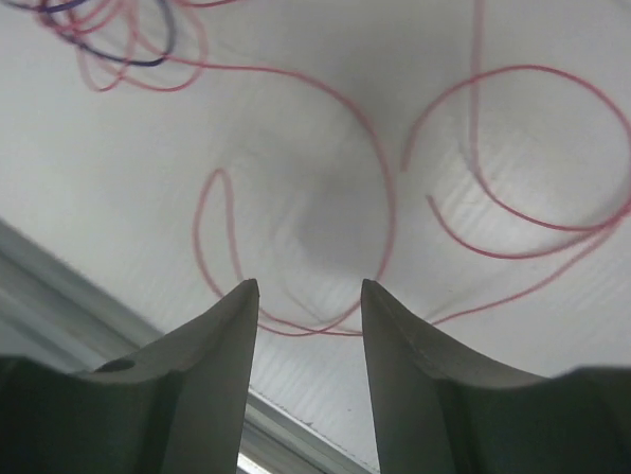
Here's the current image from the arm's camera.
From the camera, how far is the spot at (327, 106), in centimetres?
It's about 17 centimetres away.
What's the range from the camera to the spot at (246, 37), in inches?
I'd say 7 inches.
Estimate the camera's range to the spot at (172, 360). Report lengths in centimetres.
Approximately 8 centimetres.
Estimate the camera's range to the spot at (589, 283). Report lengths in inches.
Around 7 inches.
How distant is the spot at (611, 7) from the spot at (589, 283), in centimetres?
roughly 11 centimetres
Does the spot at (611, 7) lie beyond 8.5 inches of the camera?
no
